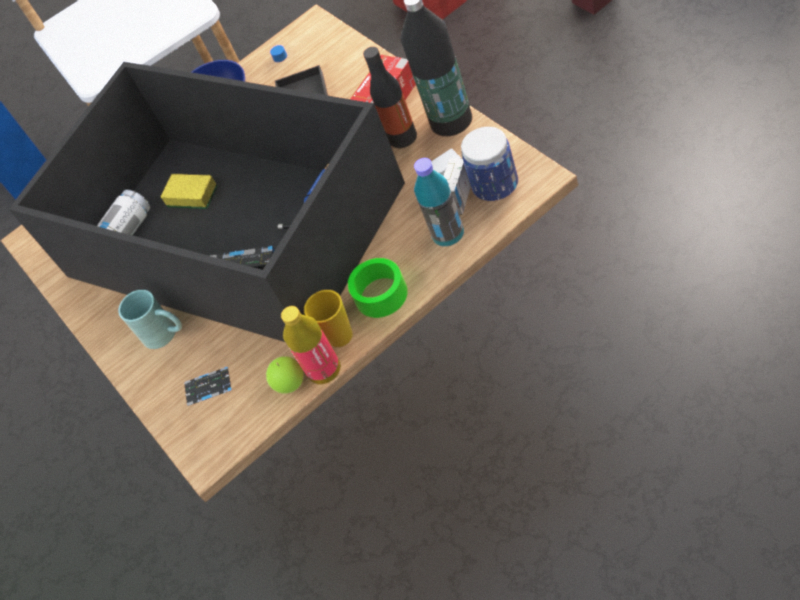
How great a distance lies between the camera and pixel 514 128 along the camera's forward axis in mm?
2962

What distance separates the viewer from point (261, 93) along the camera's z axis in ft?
6.640

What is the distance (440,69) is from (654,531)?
1.037 meters

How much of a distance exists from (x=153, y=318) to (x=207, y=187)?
35.2 cm

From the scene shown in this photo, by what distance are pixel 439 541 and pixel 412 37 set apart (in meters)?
1.073

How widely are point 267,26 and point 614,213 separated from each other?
144.9 centimetres

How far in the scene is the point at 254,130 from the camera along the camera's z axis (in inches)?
84.55

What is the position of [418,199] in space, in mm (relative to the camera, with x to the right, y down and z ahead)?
(33, -177, 1876)

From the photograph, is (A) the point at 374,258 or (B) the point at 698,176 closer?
(A) the point at 374,258

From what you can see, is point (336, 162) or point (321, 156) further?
point (321, 156)

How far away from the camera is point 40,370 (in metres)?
2.912

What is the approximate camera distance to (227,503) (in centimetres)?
251.4

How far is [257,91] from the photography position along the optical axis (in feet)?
6.641

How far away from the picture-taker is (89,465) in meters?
2.684

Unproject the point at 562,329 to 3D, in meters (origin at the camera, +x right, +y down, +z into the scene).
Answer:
(0.388, 0.070, 2.545)

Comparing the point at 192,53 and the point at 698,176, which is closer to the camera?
the point at 698,176

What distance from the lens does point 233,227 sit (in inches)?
83.98
